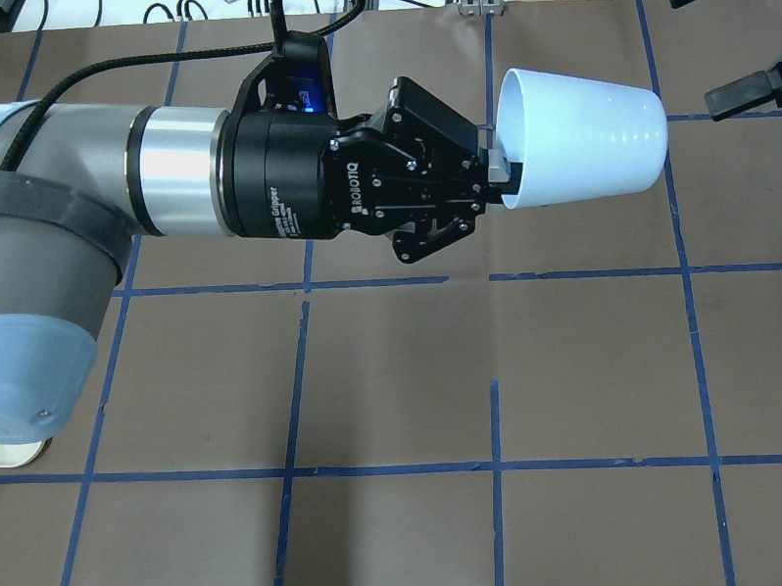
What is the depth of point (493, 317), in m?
0.86
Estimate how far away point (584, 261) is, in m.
0.89
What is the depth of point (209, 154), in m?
0.37
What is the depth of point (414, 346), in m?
0.86
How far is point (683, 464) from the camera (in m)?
0.77
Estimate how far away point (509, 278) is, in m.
0.88
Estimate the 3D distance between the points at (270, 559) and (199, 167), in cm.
53.9
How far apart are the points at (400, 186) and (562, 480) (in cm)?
49.2
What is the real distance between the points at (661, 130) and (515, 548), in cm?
52.6
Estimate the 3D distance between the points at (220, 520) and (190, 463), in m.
0.08
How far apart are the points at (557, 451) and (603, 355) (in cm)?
13.1
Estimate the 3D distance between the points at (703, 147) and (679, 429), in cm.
39.8
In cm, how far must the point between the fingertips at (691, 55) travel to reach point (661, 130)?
6.3
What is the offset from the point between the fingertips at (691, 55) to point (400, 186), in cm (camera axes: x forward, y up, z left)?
-1.0, -7.9, 17.0
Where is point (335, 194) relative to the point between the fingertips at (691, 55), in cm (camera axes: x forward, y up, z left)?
-0.1, -8.2, 20.9
